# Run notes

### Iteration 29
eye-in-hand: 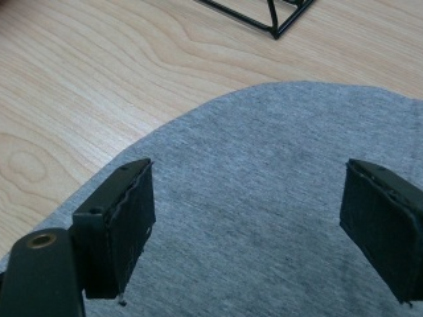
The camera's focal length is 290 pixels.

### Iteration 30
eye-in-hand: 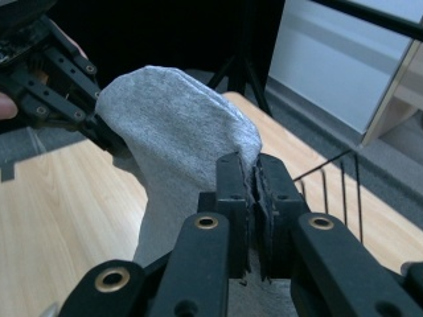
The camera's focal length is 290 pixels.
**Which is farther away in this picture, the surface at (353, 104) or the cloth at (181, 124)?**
surface at (353, 104)

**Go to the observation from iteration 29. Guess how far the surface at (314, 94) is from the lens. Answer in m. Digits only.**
0.151

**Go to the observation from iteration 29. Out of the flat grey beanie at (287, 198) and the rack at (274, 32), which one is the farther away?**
rack

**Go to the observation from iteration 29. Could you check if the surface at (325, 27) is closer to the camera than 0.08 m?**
No

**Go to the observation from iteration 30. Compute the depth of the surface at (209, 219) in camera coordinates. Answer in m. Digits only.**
0.071

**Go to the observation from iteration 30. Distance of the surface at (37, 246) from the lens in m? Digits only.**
0.424

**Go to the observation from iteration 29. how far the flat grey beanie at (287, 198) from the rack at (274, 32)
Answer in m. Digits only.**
0.112

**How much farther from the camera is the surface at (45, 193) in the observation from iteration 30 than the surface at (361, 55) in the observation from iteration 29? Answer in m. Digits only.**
0.323

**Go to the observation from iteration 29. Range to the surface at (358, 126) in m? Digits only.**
0.142

